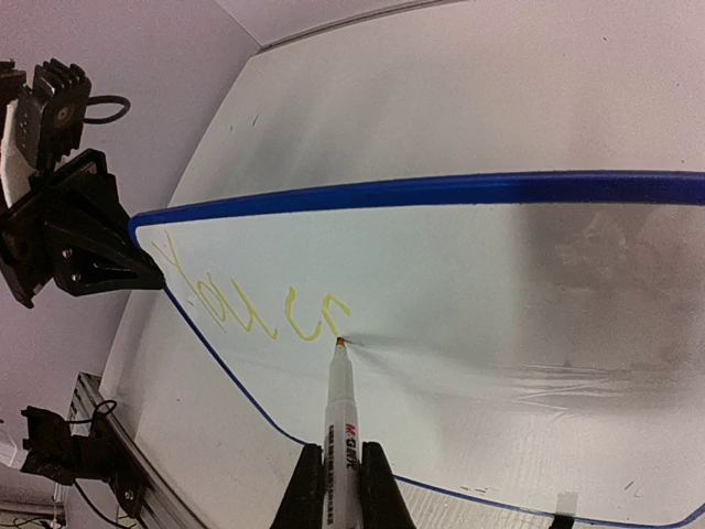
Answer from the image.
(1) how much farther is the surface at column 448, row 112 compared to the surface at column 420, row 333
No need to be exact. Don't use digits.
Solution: Two hundred thirty-three millimetres
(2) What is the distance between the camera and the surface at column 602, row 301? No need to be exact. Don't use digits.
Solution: Seventy-eight millimetres
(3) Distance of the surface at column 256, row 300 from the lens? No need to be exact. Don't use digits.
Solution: One hundred fifty-seven millimetres
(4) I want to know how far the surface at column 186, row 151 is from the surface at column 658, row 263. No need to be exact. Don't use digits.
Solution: Seven hundred twenty-seven millimetres
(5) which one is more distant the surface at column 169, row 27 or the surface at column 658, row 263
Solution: The surface at column 169, row 27
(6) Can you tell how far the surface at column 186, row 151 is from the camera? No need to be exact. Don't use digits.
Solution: Six hundred fifty-two millimetres
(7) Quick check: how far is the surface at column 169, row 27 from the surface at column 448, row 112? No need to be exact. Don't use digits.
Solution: Five hundred sixty-two millimetres
